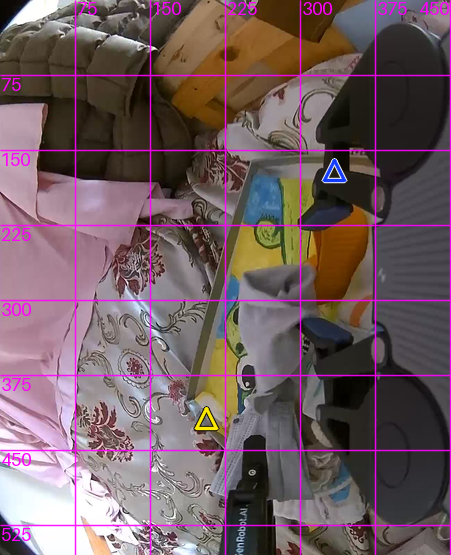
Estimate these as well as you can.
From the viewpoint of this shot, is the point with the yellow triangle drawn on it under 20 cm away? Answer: no
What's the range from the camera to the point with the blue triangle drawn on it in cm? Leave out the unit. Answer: 7.7
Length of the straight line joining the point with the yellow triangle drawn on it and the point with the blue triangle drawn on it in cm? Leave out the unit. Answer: 35.0
